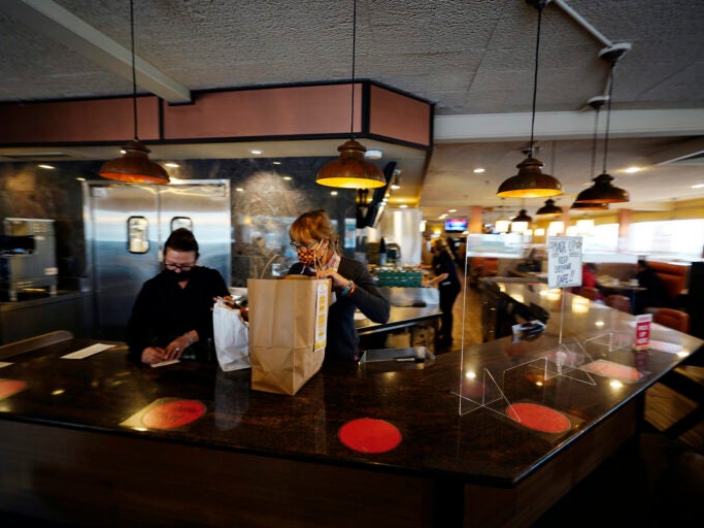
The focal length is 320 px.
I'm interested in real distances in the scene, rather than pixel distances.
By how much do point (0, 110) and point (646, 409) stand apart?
7883 mm

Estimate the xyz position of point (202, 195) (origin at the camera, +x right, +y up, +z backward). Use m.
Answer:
(-2.06, 0.94, -4.33)

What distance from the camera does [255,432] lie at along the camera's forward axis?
1.04 m

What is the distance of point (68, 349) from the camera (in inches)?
73.3

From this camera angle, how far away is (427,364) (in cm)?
171

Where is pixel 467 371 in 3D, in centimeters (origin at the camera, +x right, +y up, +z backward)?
(58, -54, -161)

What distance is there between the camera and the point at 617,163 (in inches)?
241

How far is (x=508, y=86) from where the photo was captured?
10.7 feet

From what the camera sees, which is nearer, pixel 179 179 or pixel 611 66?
pixel 611 66

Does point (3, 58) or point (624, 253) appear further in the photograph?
point (3, 58)

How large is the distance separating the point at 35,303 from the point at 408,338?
4278 millimetres

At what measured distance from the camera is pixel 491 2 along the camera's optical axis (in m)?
2.11

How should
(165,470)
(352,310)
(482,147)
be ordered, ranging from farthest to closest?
(482,147) > (352,310) > (165,470)

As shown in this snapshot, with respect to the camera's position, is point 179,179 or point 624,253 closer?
point 624,253

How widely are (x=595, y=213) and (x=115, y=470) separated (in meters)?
19.5

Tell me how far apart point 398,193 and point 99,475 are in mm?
7174

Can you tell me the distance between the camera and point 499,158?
18.9ft

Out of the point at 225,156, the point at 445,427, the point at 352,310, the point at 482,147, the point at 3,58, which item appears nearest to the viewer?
the point at 445,427

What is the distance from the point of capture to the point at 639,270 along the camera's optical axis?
243 inches

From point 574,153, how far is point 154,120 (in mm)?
6452

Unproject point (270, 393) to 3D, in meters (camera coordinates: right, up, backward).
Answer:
(-0.34, -0.53, -1.31)

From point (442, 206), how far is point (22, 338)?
12486 millimetres

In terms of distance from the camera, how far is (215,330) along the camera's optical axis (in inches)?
56.9
